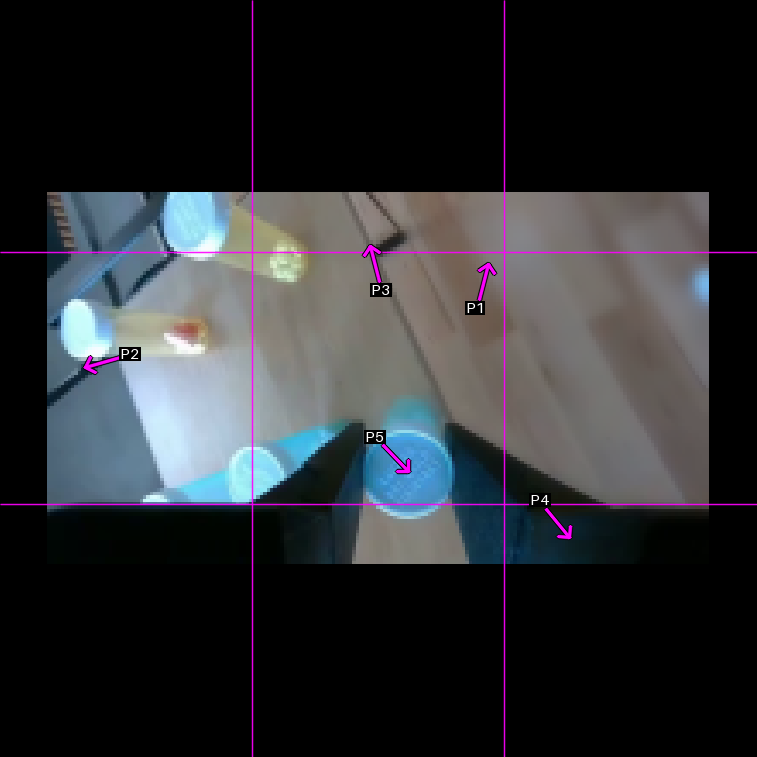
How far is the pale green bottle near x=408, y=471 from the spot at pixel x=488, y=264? 24.0 cm.
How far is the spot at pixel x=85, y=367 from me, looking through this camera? 196.6 cm.
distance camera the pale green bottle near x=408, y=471 8.5 cm.
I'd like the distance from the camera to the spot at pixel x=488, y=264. 27.6 cm.
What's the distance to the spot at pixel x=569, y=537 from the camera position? 4.9 cm.
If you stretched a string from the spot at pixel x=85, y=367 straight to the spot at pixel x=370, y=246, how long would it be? 251.0 cm.
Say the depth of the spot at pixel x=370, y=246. 16.0 cm.
